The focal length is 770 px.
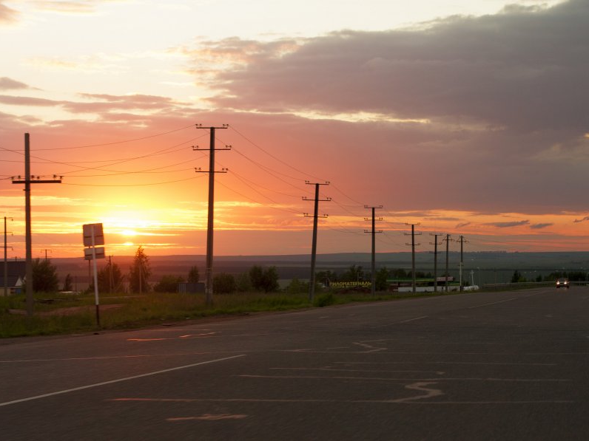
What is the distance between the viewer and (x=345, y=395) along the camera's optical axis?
36.4 ft

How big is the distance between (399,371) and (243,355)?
13.5 feet

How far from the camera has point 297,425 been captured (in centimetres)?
889

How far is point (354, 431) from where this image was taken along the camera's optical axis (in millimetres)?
8509

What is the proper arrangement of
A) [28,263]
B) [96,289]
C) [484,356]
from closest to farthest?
[484,356]
[96,289]
[28,263]

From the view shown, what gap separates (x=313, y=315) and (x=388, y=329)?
11655 millimetres

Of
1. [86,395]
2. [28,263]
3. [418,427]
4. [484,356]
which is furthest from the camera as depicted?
[28,263]

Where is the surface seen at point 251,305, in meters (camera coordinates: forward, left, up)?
(48.90, 2.74, -5.38)

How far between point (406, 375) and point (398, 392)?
198 cm

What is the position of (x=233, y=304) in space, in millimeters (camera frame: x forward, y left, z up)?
(49022, 3868, -5347)

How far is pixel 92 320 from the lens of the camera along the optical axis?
3179 cm

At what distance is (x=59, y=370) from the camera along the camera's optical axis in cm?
1436

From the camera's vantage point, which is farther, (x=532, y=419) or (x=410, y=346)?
(x=410, y=346)

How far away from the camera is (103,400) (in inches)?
420

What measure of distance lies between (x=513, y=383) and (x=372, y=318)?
20128mm

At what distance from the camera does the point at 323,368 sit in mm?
14368

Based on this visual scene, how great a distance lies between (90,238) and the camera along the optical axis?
92.0 feet

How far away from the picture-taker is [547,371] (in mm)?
13878

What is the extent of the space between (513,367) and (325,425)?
6.78m

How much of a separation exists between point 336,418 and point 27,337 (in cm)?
1867

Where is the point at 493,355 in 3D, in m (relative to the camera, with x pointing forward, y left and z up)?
(16.67, -4.29, -2.92)

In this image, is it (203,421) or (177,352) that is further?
(177,352)

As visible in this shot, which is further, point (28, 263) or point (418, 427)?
point (28, 263)
